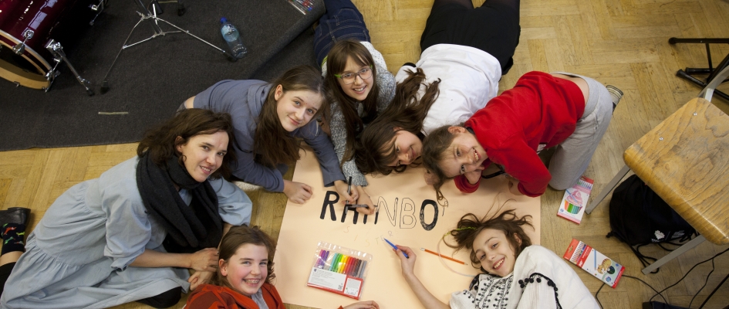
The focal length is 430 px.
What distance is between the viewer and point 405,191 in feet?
6.07

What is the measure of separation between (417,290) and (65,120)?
1.95 meters

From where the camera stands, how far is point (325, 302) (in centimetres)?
165

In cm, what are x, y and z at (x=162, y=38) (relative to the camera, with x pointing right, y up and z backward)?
(-114, 65, -241)

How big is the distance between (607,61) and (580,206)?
84 cm

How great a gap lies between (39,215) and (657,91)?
2943 millimetres

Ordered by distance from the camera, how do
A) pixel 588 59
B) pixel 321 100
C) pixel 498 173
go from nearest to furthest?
pixel 321 100 → pixel 498 173 → pixel 588 59

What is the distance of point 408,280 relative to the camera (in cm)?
163

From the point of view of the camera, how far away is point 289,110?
1.50 metres

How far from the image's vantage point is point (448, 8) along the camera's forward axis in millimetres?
2102

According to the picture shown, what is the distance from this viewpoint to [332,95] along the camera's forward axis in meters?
1.66

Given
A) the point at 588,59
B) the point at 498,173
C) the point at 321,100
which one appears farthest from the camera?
the point at 588,59

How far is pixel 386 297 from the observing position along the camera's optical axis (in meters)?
1.64

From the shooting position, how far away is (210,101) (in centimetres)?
168

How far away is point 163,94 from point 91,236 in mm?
906

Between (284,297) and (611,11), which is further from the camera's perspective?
(611,11)

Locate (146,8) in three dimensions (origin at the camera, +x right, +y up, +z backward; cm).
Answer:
(-124, 84, -245)

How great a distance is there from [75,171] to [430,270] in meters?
1.72

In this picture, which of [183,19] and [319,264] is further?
[183,19]

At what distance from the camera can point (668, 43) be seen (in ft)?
7.16

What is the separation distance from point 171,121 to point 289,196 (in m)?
0.58

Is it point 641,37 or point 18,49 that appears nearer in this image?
point 18,49

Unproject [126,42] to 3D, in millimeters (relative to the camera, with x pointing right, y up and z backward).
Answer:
(-1310, 612, -2352)
